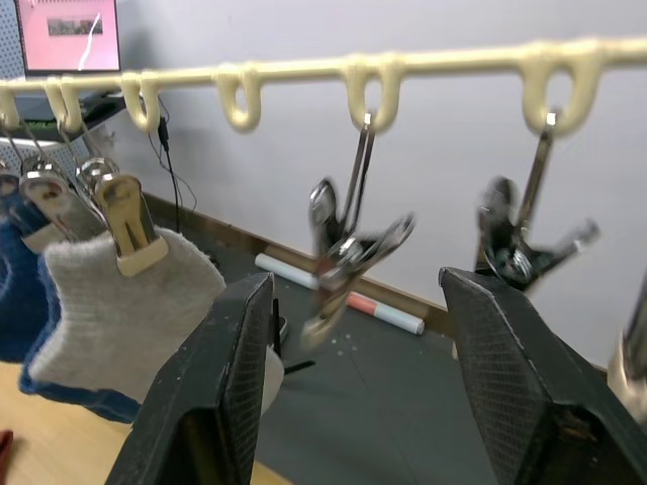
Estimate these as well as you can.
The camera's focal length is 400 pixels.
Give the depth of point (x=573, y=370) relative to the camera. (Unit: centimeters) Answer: 6.4
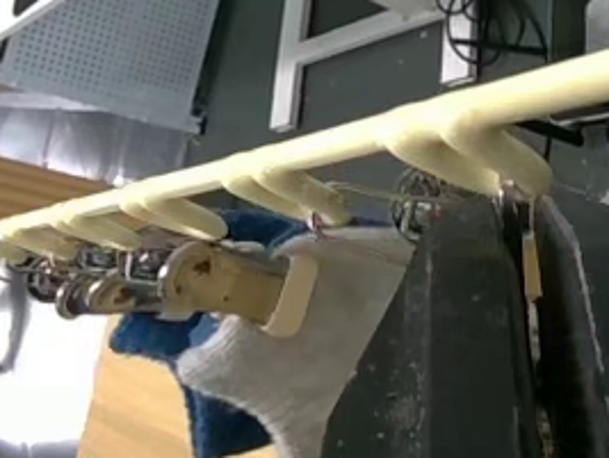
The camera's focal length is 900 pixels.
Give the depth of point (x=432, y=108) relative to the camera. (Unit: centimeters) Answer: 9.8
